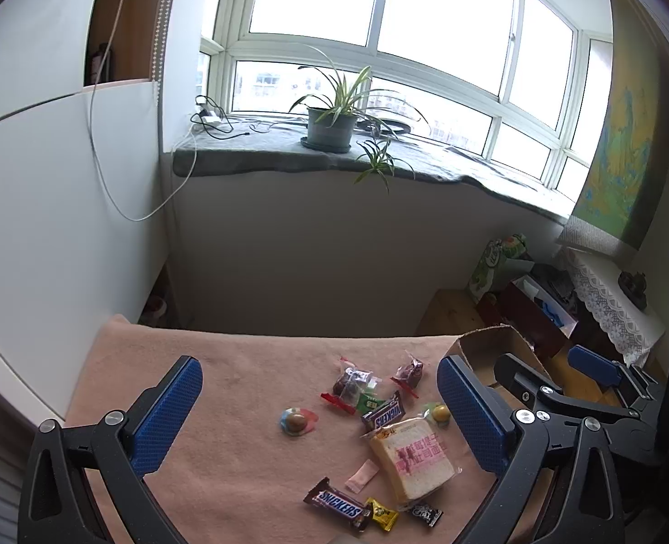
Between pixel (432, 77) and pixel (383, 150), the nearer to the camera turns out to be pixel (383, 150).
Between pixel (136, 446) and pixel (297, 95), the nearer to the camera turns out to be pixel (136, 446).
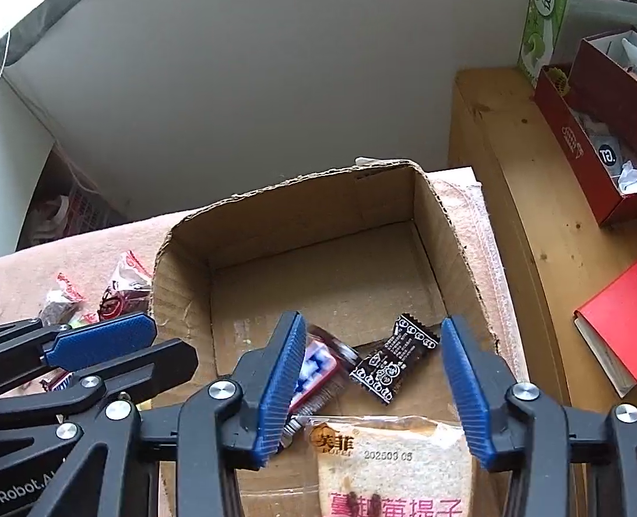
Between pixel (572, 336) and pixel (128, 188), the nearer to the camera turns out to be pixel (572, 336).
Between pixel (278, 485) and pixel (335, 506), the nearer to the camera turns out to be pixel (335, 506).
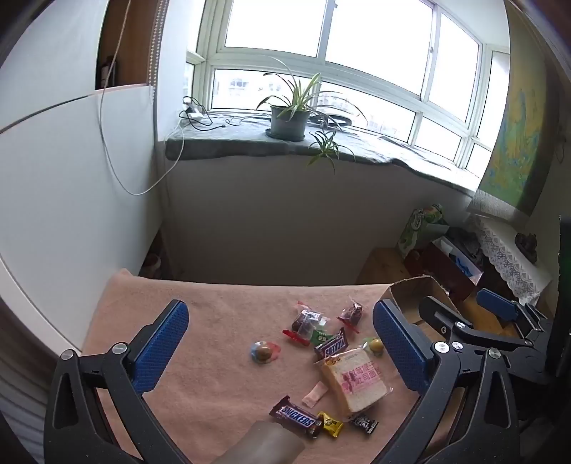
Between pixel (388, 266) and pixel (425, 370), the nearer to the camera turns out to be pixel (425, 370).
